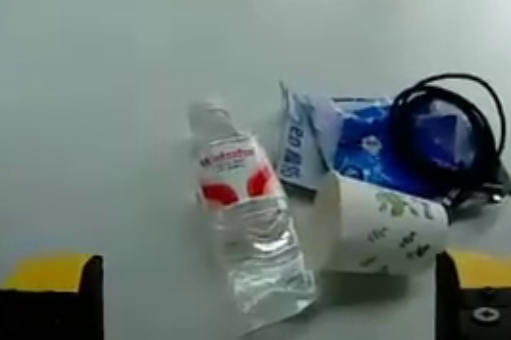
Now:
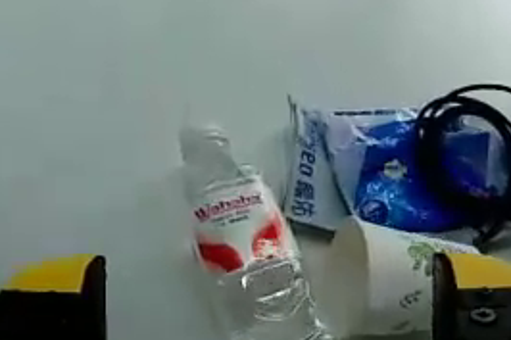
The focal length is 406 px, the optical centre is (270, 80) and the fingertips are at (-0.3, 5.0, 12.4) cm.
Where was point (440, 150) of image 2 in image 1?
[413, 130]
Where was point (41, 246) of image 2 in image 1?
[56, 210]
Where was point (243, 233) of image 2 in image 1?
[239, 177]
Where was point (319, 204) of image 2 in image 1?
[305, 169]
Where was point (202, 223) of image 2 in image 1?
[205, 170]
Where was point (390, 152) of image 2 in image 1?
[367, 128]
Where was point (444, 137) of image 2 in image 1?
[416, 119]
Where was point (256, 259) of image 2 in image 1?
[250, 198]
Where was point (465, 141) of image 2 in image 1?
[434, 122]
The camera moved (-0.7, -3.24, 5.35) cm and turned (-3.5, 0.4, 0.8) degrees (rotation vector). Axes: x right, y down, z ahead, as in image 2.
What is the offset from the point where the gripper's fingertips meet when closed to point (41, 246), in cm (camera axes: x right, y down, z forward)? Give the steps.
In image 1: (56, 210)
Lens distortion: too large to triangulate
Depth by eye ≈ 22.2 cm
Right of the camera ≈ -15.2 cm
Down from the camera ≈ 11.0 cm
From the fingertips = (right, down, depth) - fingertips = (-15.2, 11.0, 22.2) - (-0.3, 5.0, 12.4) = (-14.9, 6.0, 9.8) cm
If I closed now, would that point be between the fingertips? no
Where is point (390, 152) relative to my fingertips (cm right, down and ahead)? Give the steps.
In image 1: (367, 128)
Lens distortion: small
Corrected for the turn = (367, 128) rotated by (3.5, -0.4, -0.8) degrees = (364, 102)
Disparity in y = 102 - 152 = -50 px
Pixels from centre = 102 - 80 = 22 px
Depth = (focal length × move down - pixels from centre × move ahead) / disparity = (406 × (-3.24) - 22 × 5.35) / (-50) = (-1315.44 - 117.7) / (-50) = -1433.14 / (-50) = 28.7 cm
Right of the camera ≈ 9.0 cm
Down from the camera ≈ 5.3 cm
From the fingertips = (right, down, depth) - fingertips = (9.0, 5.3, 28.7) - (-0.3, 5.0, 12.4) = (9.3, 0.3, 16.3) cm
If I closed now, would that point be between the fingertips? no
